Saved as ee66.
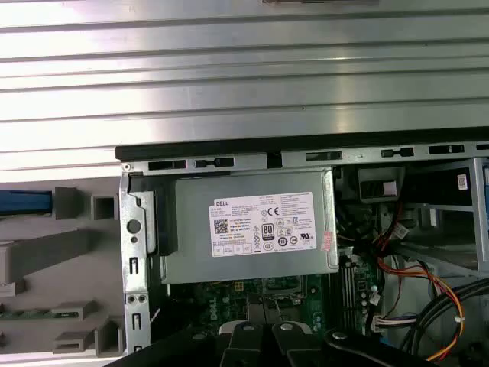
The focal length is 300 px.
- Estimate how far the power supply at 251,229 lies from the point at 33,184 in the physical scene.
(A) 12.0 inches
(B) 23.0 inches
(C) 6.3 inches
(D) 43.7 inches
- (A)
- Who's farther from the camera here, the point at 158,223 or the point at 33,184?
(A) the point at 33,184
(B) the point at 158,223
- (A)
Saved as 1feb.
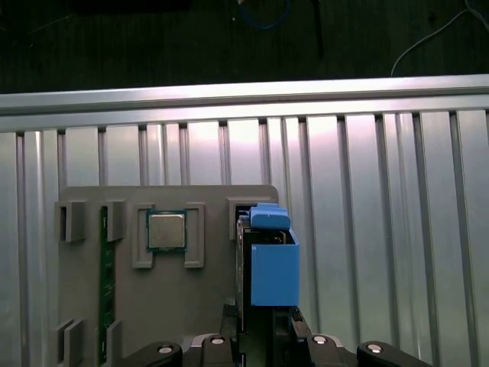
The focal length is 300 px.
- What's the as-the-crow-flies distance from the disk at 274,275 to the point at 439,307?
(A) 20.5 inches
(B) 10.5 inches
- (B)
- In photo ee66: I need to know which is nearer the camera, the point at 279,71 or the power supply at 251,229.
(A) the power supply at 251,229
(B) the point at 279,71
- (A)
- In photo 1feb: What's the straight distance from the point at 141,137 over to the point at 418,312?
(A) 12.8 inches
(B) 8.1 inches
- (A)
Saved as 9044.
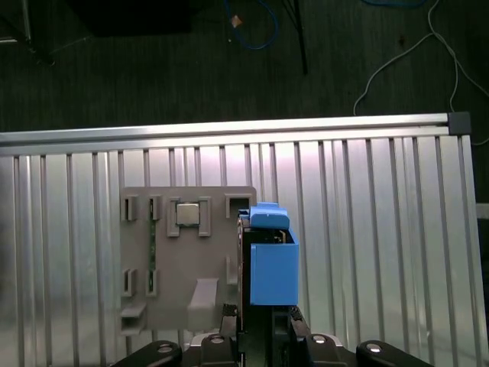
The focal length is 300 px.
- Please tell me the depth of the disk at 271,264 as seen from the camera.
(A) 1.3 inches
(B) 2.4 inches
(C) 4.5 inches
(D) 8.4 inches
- (C)
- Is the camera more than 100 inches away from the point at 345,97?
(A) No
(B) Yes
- (A)
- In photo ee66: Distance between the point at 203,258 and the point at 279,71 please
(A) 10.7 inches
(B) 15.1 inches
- (A)
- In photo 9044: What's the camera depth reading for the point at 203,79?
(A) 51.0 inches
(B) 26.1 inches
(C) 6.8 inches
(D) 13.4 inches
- (A)
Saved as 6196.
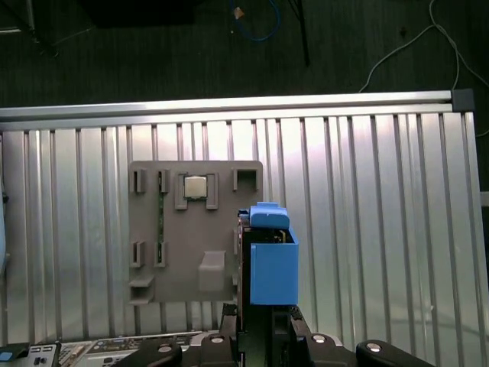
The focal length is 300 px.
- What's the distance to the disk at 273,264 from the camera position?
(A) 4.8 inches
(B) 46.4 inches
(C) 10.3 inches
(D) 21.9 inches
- (A)
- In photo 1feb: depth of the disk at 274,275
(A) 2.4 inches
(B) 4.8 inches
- (B)
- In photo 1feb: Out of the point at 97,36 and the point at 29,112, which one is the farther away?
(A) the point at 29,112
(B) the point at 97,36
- (B)
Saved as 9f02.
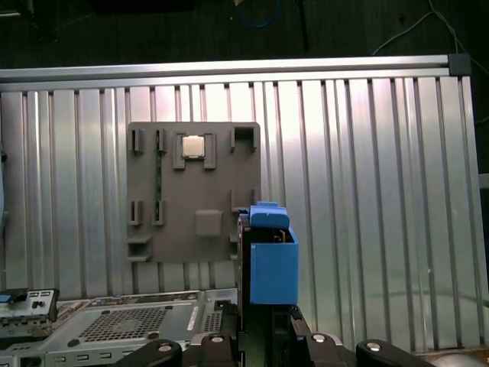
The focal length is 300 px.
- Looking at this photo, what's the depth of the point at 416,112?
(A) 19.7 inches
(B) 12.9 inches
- (A)
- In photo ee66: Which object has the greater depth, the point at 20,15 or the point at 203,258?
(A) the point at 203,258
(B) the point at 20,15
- (B)
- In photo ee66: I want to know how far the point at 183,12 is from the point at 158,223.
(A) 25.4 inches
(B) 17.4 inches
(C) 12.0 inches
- (C)
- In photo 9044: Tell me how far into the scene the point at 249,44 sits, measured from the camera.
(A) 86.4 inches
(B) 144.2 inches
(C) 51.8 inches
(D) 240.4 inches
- (C)
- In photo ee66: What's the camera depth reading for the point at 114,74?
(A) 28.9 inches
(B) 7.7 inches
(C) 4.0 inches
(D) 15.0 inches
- (D)
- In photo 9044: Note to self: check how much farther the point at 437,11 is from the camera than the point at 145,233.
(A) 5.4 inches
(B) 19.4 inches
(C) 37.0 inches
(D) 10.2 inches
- (C)
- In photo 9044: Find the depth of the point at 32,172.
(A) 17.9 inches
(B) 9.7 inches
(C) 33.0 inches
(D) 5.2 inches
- (A)
